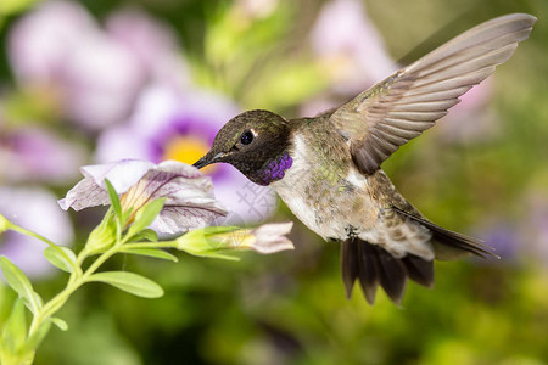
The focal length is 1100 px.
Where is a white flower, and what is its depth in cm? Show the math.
Location: (149, 189)
Edges: (79, 181), (225, 211)
Span in pixels = sqrt((225 - 79)^2 + (211 - 181)^2) = 149 px
Real span ≈ 2.6 cm
Distance = focal length * real span / span in pixels = 1100 * 2.6 / 149 = 19.2 cm
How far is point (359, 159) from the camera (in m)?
0.208
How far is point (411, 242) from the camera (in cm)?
22.1
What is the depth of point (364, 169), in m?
0.207
